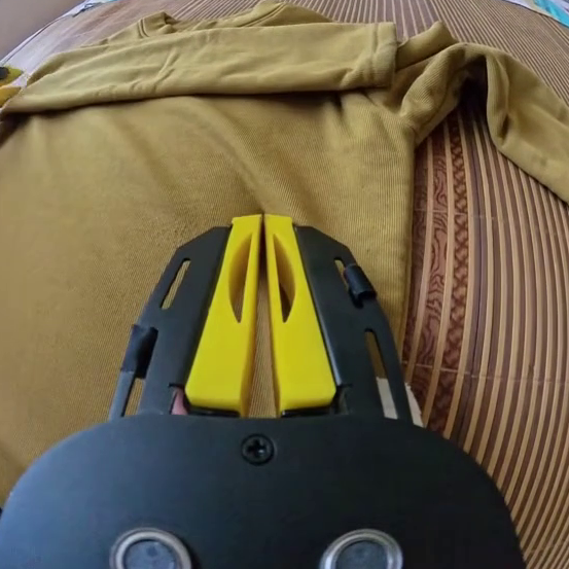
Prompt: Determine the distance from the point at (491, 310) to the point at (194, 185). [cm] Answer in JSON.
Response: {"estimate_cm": 18.6}

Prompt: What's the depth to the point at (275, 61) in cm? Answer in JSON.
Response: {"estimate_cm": 18.9}

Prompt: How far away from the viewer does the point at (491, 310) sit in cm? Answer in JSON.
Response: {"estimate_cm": 13.4}

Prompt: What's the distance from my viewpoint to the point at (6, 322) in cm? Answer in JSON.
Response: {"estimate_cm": 13.6}

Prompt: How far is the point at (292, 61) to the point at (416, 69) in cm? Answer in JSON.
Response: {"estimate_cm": 10.1}

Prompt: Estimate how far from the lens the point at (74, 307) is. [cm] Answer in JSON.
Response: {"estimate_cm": 14.0}

